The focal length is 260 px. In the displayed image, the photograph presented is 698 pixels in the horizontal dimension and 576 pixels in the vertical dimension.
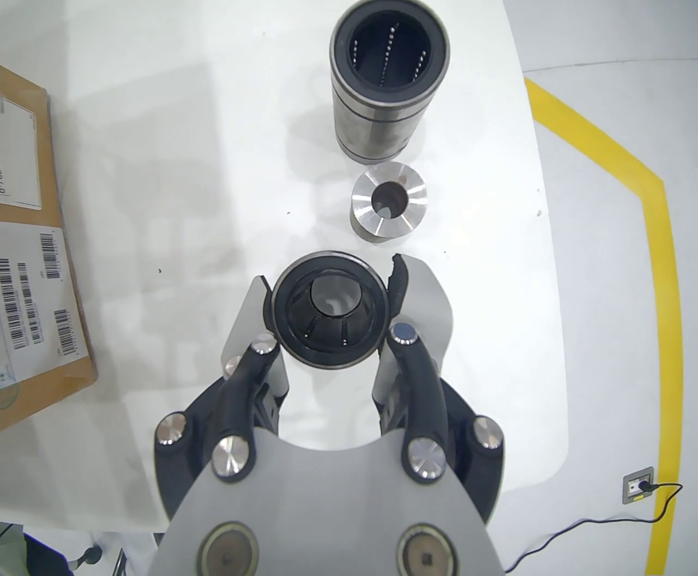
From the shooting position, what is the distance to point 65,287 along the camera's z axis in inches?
7.11

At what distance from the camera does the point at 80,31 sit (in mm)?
174

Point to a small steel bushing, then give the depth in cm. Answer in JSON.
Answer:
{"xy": [388, 203], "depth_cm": 13.5}

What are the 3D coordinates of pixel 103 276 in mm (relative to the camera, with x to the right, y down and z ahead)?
(-181, -2, 191)

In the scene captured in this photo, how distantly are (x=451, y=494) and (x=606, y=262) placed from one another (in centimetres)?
103.7

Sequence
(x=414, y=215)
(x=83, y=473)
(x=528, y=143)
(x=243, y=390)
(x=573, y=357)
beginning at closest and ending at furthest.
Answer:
(x=243, y=390)
(x=414, y=215)
(x=528, y=143)
(x=83, y=473)
(x=573, y=357)

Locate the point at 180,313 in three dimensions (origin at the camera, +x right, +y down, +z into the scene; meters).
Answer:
(-0.119, 0.027, 0.191)

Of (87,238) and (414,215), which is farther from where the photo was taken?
(87,238)

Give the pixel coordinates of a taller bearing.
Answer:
(388,82)

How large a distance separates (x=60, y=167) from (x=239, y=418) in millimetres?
255

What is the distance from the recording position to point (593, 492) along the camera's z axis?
0.766m

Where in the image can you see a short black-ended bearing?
(328, 312)

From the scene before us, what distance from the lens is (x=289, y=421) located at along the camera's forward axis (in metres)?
0.195

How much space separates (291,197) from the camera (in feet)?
0.594

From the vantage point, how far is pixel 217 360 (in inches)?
7.59

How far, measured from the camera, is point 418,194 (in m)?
0.127

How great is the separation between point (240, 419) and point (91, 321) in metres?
0.211

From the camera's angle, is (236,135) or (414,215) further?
(236,135)

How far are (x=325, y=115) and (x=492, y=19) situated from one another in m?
0.135

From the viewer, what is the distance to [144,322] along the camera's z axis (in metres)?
0.193
